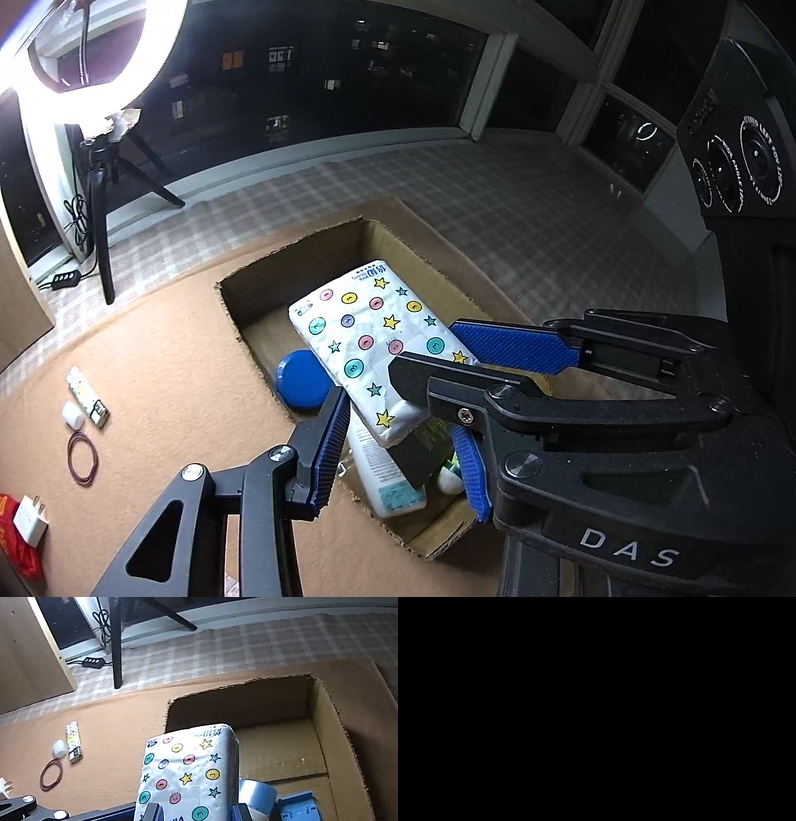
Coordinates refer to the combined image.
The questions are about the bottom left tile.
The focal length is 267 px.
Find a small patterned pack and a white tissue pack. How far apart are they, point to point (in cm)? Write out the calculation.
Small patterned pack: pixel (75, 740), depth ≈ 38.8 cm
White tissue pack: pixel (190, 788), depth ≈ 13.0 cm
Gap across the image ≈ 18.9 cm
Depth gap = 38.8 − 13.0 = 25.8 cm
Total distance = √(gap across the image² + depth gap²) = √(18.9² + 25.8²) = 32.0 cm
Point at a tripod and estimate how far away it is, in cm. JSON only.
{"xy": [117, 616], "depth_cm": 39.0}
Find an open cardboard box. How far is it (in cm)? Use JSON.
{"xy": [336, 719], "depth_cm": 22.1}
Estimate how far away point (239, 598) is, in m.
0.474
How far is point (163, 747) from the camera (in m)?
0.152
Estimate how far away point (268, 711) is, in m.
0.296
